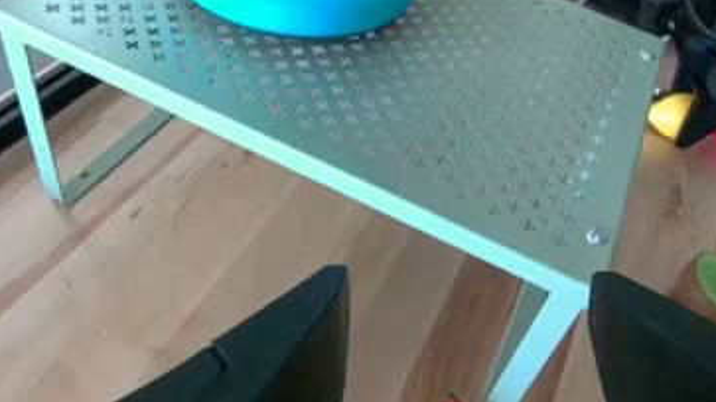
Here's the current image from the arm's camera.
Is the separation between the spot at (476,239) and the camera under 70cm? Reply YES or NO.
YES
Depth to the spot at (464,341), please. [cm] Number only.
41.0
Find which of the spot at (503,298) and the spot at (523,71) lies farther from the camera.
spot at (503,298)
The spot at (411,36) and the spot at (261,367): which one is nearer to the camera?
spot at (261,367)
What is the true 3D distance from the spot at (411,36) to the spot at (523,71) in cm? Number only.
6.7
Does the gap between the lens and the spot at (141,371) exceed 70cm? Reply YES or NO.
NO
